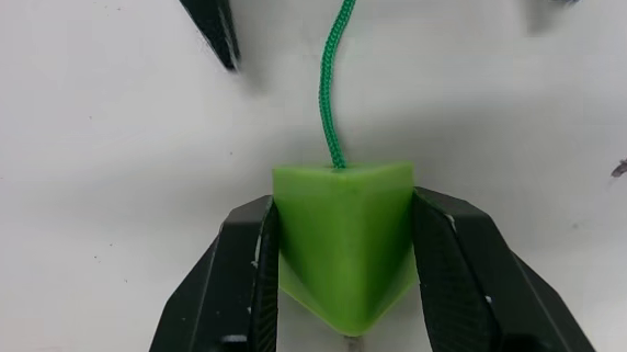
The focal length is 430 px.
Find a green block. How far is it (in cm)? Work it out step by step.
Location: (348, 268)
Edge pixels: (342, 169), (349, 334)
Span in pixels = √((349 − 342)² + (334 − 169)²) = 165 px
Physical span ≈ 3.3 cm
Distance from the camera = focal length × physical span ÷ span in pixels = 430 × 3.3 ÷ 165 = 8.6 cm
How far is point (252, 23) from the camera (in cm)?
11.0
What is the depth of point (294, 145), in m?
0.106
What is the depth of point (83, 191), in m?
0.109
